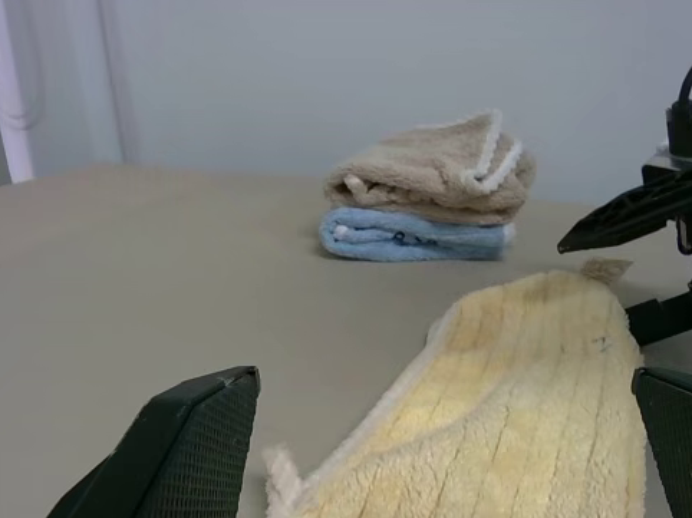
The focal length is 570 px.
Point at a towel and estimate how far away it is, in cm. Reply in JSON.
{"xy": [463, 172], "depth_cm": 42.3}
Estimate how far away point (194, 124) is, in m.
0.871
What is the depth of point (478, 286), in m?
0.433
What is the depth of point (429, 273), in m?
0.454
